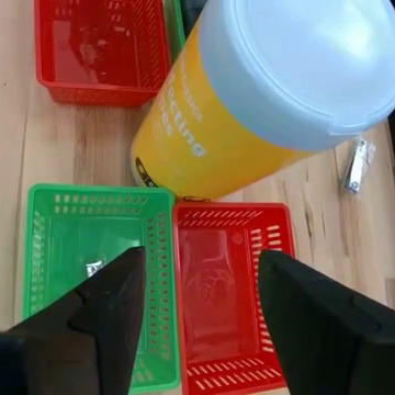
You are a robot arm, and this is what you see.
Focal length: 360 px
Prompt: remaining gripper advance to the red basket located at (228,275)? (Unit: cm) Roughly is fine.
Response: 21 cm along the approach axis.

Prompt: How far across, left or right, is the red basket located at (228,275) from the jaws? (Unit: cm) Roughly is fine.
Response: 5 cm right or so.

